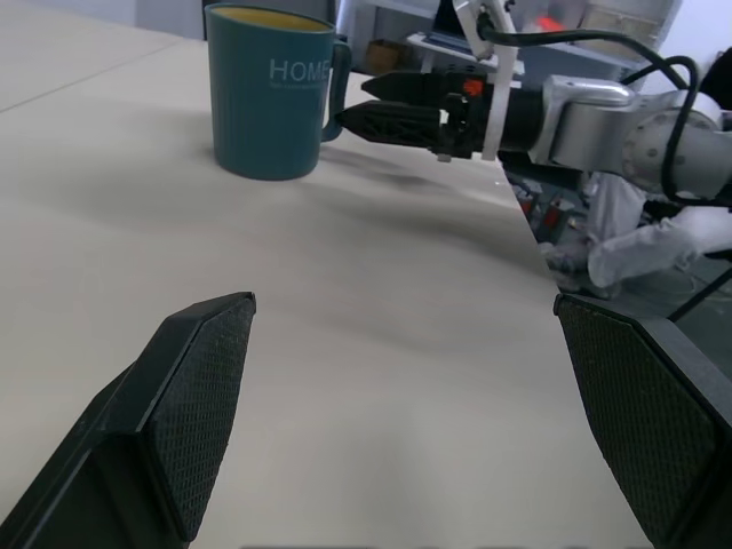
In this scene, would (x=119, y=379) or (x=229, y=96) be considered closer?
(x=119, y=379)

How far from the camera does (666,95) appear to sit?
0.27 metres

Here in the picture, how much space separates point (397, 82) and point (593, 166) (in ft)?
0.52

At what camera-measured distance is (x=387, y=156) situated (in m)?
0.39

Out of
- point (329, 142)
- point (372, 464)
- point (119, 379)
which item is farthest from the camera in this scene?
point (329, 142)

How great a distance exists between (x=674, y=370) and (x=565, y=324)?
3.3 centimetres

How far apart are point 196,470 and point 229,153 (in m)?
0.26

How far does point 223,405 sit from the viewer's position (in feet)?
0.27

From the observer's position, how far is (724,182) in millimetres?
258

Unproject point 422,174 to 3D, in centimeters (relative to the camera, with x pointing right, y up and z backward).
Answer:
(4.6, 8.4, -37.0)

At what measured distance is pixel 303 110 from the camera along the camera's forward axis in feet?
0.93

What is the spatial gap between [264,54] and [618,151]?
224 millimetres

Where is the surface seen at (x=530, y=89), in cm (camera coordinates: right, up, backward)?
(11.0, 12.5, -29.9)

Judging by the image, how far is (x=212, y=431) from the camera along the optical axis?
0.249 feet

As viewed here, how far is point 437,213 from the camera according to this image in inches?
12.57

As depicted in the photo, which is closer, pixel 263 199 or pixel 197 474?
pixel 197 474

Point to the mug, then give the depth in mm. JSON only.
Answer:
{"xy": [270, 92], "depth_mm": 268}

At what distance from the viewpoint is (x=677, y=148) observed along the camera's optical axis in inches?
10.27
